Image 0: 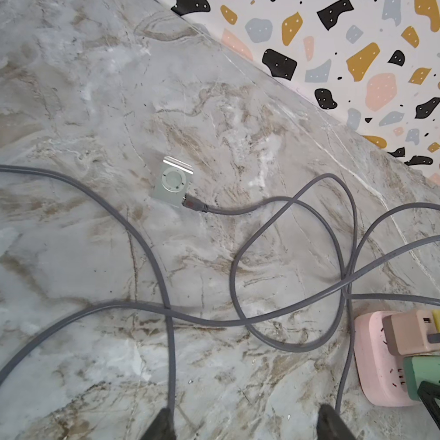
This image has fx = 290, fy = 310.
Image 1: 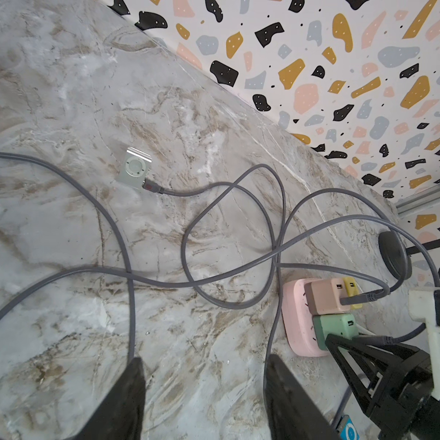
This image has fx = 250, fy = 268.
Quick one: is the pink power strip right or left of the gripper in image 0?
Right.

